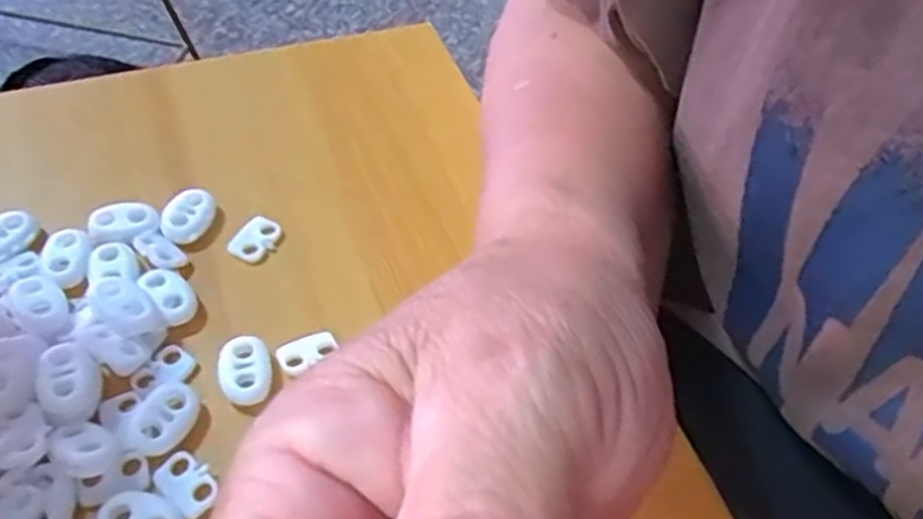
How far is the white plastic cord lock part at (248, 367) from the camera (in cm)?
23.2
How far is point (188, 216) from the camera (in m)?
0.263
